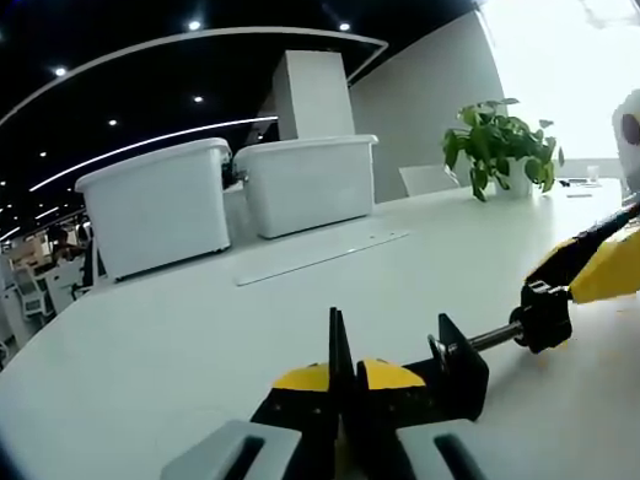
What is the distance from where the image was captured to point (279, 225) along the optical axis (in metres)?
0.681

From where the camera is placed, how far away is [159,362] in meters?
0.173

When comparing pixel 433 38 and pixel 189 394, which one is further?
pixel 433 38

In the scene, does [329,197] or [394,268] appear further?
[329,197]

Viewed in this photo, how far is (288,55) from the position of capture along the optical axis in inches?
97.28

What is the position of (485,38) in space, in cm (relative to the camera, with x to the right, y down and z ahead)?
(154.3, -199.0, 153.8)

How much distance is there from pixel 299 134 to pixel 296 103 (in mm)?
371

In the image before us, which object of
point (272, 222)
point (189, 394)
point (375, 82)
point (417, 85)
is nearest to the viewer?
point (189, 394)

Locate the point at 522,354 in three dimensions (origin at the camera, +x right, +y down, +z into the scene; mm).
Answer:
(114, 68, 104)

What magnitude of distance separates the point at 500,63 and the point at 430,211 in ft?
7.490

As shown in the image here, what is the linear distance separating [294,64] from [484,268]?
3.130m

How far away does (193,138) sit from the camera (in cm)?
425.7

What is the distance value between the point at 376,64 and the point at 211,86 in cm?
253.6

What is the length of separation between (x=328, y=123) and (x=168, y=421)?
302.0 cm

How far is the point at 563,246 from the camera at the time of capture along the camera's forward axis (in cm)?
10.7

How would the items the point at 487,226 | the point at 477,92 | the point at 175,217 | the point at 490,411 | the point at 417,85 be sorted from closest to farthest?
the point at 490,411 → the point at 487,226 → the point at 175,217 → the point at 477,92 → the point at 417,85

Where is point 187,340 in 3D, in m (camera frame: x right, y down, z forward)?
(-0.128, 0.094, 0.210)

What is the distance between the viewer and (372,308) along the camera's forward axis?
0.701ft

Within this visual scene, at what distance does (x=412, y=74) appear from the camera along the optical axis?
2617mm

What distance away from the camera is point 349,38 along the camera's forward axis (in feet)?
8.240

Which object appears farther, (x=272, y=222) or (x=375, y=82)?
(x=375, y=82)

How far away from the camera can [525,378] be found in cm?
8.7

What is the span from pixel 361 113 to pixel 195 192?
3857 millimetres
